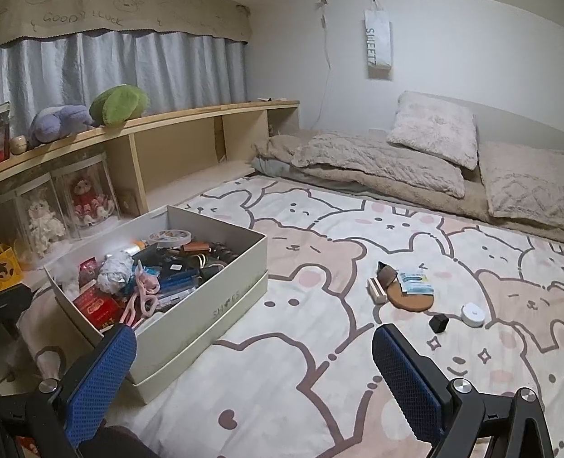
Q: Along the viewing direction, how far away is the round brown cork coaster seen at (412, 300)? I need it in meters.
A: 0.472 m
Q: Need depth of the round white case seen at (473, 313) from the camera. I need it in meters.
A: 0.411 m
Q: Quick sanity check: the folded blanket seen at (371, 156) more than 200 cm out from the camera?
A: no
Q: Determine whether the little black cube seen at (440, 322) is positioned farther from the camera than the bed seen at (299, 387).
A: yes
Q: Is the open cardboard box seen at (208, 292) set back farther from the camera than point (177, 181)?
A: no
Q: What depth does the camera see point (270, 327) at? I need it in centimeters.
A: 43.1 cm
